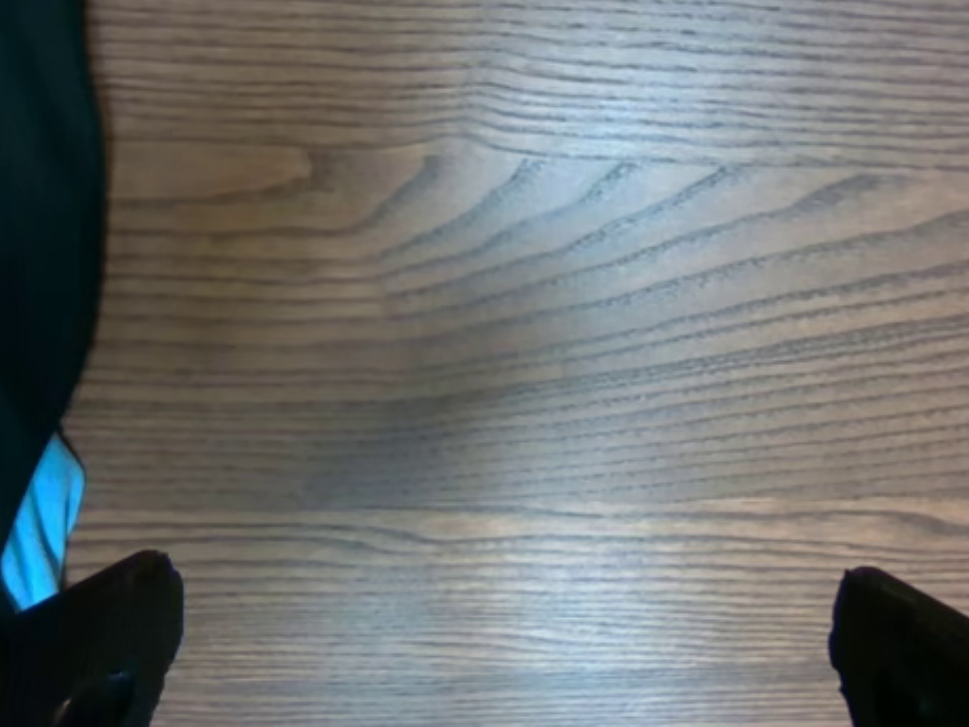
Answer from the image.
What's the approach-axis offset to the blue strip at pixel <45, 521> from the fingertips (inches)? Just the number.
4.1
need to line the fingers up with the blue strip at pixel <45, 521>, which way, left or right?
left
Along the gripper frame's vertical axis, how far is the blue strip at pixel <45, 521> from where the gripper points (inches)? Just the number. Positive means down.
3.0
